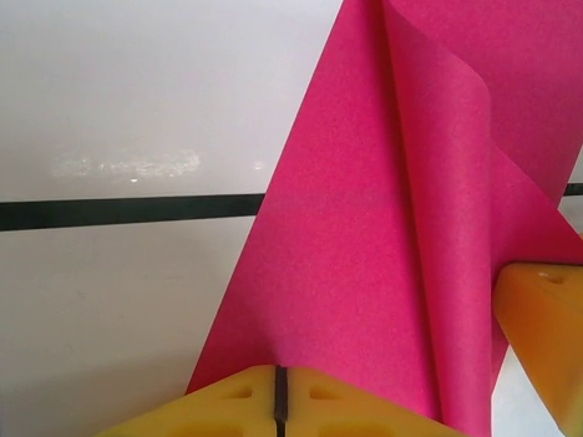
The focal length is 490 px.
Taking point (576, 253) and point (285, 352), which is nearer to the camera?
point (285, 352)

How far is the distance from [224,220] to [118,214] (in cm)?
1.9

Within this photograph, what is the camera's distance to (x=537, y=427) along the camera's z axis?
164 millimetres

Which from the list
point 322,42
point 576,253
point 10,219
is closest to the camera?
point 10,219

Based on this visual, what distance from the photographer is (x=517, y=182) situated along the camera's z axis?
0.124 metres

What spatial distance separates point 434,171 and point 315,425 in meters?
0.057

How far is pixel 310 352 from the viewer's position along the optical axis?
102 mm

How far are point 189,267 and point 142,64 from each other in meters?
0.034

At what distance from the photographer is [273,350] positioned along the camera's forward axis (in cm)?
9.6

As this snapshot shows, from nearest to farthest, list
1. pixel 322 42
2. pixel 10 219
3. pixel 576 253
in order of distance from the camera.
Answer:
pixel 10 219 → pixel 322 42 → pixel 576 253

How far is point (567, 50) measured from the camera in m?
0.145

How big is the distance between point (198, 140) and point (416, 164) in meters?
0.048

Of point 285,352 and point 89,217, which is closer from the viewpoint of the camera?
point 89,217

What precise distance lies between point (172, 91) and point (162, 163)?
12 mm

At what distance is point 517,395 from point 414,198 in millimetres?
84

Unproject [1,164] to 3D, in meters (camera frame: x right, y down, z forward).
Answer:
(-0.039, -0.007, 0.065)

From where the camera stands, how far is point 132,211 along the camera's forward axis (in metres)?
0.076

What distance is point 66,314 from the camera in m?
0.072

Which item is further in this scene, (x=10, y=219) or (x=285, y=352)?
(x=285, y=352)

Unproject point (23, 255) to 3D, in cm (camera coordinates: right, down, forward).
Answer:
(-3.8, 0.5, 6.8)

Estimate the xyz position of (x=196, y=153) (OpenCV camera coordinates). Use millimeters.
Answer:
(-16, -11, 81)

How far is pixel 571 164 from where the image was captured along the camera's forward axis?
15.5 centimetres

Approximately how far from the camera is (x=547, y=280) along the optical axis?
0.121m
